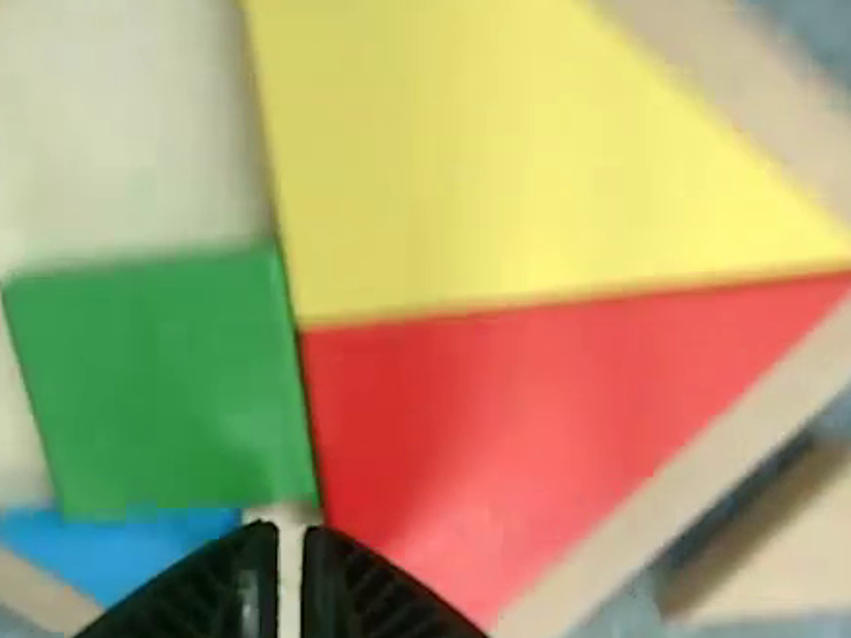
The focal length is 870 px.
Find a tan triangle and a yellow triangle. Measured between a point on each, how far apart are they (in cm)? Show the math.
Tan triangle: pixel (830, 540), depth: about 11.4 cm
Yellow triangle: pixel (481, 146), depth: about 9.5 cm
Difference across the image: about 6.7 cm
Depth difference = 11.4 - 9.5 = 1.9 cm
Total distance = sqrt(difference across the image^2 + depth difference^2) = sqrt(6.7^2 + 1.9^2) = 7.0 cm
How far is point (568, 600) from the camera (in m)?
0.119
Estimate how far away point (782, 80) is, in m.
0.092
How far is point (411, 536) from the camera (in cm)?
11.5
